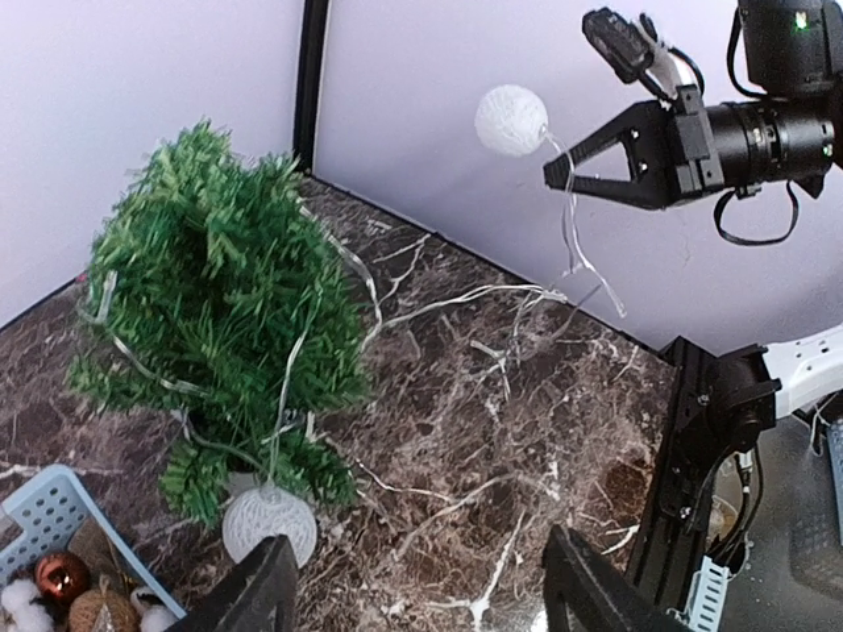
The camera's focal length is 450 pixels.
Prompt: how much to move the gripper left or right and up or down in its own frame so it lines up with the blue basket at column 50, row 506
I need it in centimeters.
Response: left 27.0 cm and down 13.9 cm

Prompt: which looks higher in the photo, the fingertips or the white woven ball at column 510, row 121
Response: the white woven ball at column 510, row 121

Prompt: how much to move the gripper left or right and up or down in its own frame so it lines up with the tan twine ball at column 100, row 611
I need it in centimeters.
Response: left 20.2 cm and down 16.7 cm

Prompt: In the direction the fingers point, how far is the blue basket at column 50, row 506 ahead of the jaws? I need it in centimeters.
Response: 9.9 cm

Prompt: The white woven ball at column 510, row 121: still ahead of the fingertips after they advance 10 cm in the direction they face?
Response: yes

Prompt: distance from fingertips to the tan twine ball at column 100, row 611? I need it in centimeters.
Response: 26.6 cm

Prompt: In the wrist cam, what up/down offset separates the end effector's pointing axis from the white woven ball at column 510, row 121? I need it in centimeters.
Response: up 9.3 cm

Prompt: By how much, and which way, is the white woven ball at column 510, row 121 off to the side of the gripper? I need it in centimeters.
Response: right 5.9 cm

